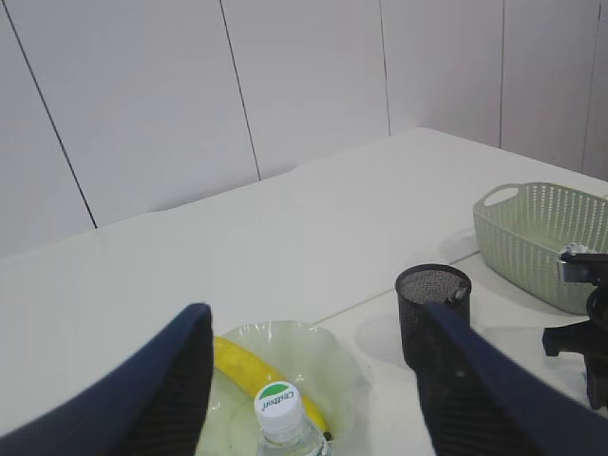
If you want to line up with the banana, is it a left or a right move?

Left

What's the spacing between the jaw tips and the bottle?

22.7 cm

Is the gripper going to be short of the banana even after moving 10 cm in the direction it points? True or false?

True

